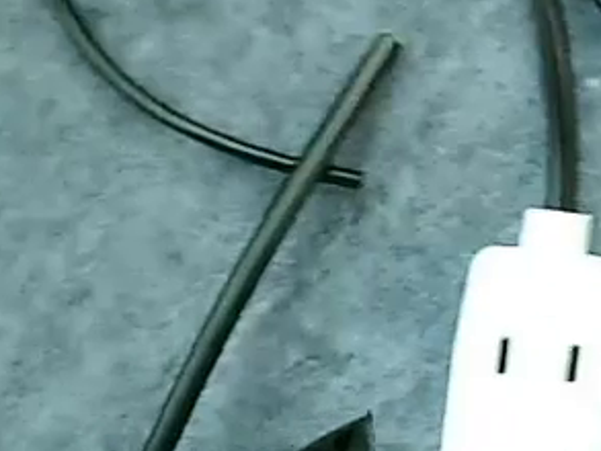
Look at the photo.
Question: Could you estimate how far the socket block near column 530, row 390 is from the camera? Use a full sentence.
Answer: From where the picture was taken, the socket block near column 530, row 390 is about 0.154 metres away.

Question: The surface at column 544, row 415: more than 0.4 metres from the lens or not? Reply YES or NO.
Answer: NO

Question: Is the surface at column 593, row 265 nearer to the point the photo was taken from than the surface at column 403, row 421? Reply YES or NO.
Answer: YES

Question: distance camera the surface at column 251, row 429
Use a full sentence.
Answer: In this image, the depth of the surface at column 251, row 429 is roughly 0.185 metres.

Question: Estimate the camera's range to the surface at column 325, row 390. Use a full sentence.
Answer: The z-distance from the camera to the surface at column 325, row 390 is 0.181 metres.

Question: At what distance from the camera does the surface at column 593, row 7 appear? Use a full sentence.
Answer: Seen from the camera, the surface at column 593, row 7 lies at a depth of 0.169 metres.

